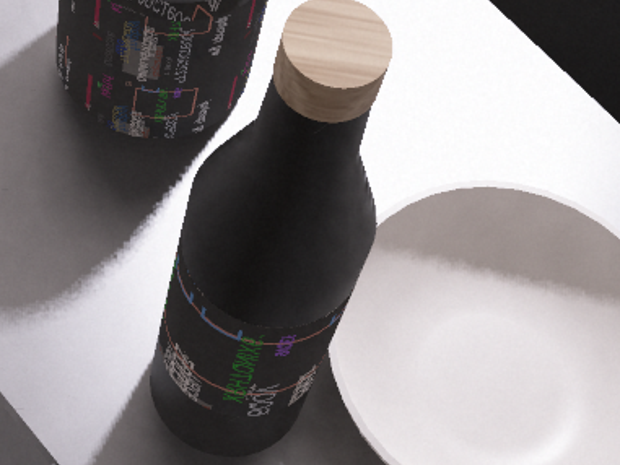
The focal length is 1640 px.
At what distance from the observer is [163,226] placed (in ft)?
2.174

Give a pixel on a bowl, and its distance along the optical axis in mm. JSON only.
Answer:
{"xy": [515, 355], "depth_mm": 658}

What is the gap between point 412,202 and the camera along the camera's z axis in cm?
64.4

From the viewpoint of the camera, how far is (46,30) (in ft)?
2.291

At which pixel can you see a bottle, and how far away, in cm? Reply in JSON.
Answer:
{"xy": [274, 239], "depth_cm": 48.7}

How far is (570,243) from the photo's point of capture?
66.4cm

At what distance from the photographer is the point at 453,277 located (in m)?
0.666

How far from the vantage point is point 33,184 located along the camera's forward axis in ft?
2.171
